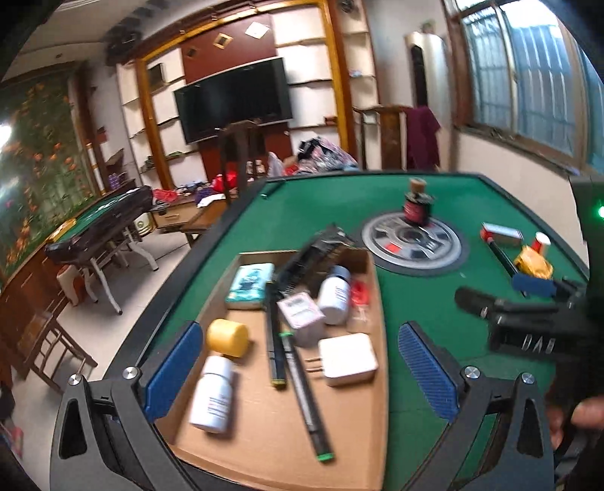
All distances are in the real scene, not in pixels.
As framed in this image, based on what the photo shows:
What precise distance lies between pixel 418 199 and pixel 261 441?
0.454 metres

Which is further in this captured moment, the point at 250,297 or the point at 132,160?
the point at 132,160

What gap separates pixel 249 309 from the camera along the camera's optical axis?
0.306 metres

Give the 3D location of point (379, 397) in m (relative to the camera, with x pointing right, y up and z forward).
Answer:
(0.069, -0.126, 0.168)

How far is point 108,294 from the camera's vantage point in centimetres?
133.5

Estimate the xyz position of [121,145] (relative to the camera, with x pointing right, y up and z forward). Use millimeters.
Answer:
(-2552, 1542, 2276)

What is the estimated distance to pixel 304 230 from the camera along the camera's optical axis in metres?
0.475

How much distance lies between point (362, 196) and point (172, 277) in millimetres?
495

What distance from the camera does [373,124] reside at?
6.335 ft

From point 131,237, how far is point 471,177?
2.306 meters

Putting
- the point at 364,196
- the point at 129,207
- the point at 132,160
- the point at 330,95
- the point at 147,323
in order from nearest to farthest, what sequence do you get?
the point at 147,323, the point at 364,196, the point at 129,207, the point at 330,95, the point at 132,160

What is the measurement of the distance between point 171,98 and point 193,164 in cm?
92.1

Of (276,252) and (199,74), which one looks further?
(199,74)

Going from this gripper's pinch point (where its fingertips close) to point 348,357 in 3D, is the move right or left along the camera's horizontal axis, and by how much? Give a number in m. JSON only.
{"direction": "right", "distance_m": 0.046}

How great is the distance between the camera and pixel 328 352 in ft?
0.698

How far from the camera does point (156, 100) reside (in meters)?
1.946

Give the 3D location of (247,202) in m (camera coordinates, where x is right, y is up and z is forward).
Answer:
(-0.155, 0.150, 0.649)

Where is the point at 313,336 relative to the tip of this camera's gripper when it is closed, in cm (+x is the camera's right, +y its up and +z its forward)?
(1.4, -5.6, 11.5)

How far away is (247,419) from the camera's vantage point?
0.592 ft

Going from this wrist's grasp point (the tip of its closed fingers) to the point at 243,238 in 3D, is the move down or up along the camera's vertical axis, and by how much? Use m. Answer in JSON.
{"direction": "up", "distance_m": 0.069}

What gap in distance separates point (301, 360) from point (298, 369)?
15mm

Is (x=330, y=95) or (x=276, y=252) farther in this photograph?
(x=330, y=95)

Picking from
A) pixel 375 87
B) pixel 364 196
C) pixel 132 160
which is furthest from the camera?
pixel 132 160

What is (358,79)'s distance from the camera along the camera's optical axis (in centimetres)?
170.8

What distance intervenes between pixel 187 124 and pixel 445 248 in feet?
8.736

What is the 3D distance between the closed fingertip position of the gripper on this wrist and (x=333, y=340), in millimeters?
111

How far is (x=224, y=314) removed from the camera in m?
0.302
